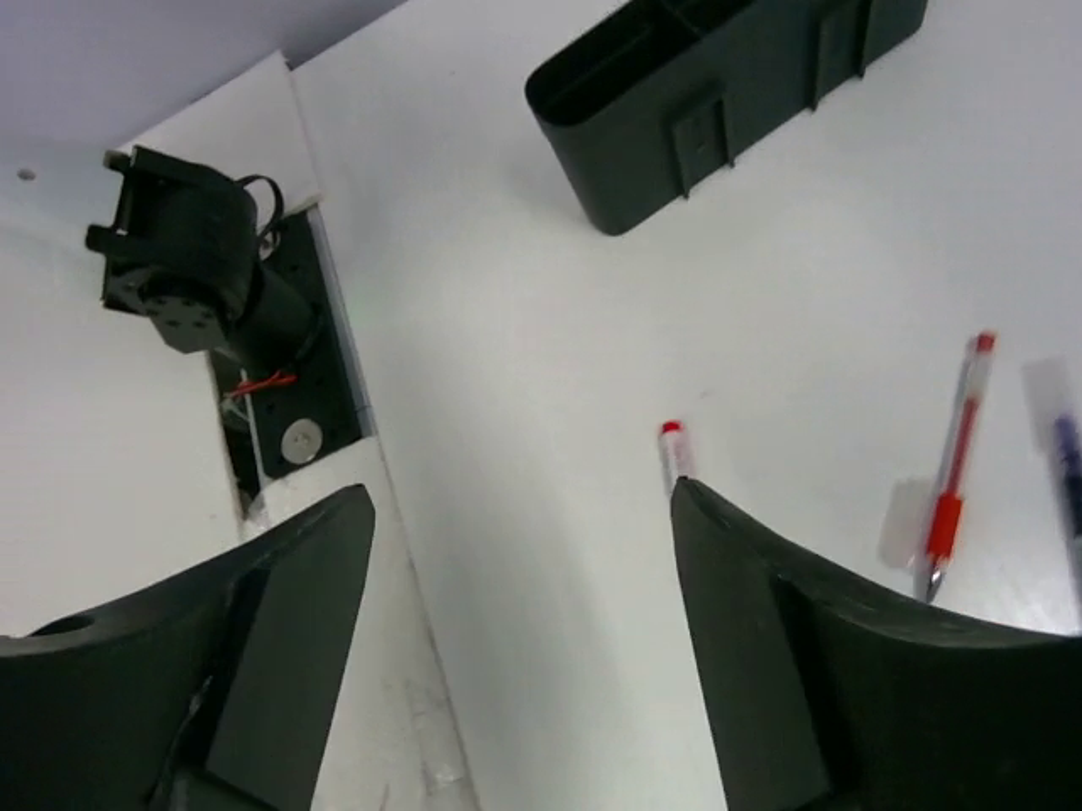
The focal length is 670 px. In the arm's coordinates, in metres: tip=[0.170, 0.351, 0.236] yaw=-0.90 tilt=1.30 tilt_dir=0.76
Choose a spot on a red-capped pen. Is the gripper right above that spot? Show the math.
Red-capped pen: at (672, 443)
Spot straight below the gripper: (662, 609)
Gap right in the image: about 0.013 m
Gap up in the image: about 0.081 m
Image right, in the arm's axes = (cos(yaw), sin(yaw)) = (cos(-0.90), sin(-0.90)) = (0.622, -0.783)
Image up, in the arm's axes = (-sin(yaw), cos(yaw)) = (0.783, 0.622)
Move = gap right * image right + gap up * image up = 0.013 * (0.622, -0.783) + 0.081 * (0.783, 0.622) = (0.072, 0.040) m
Goal = tip + move = (0.170, 0.351) + (0.072, 0.040) = (0.242, 0.391) m
Distance to move = sqrt(0.072^2 + 0.040^2) = 0.082 m
Lined up (within 0.02 m)? 0.082 >= 0.02, so no
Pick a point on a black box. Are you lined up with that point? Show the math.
Black box: at (710, 102)
Spot straight below the gripper: (662, 609)
Gap right in the image: about 0.057 m
Gap up in the image: about 0.242 m
Image right, in the arm's axes = (cos(yaw), sin(yaw)) = (cos(-0.90), sin(-0.90)) = (0.622, -0.783)
Image up, in the arm's axes = (-sin(yaw), cos(yaw)) = (0.783, 0.622)
Move = gap right * image right + gap up * image up = 0.057 * (0.622, -0.783) + 0.242 * (0.783, 0.622) = (0.225, 0.106) m
Goal = tip + move = (0.170, 0.351) + (0.225, 0.106) = (0.395, 0.457) m
Distance to move = sqrt(0.225^2 + 0.106^2) = 0.249 m
Lined up (within 0.02 m)? 0.249 >= 0.02, so no
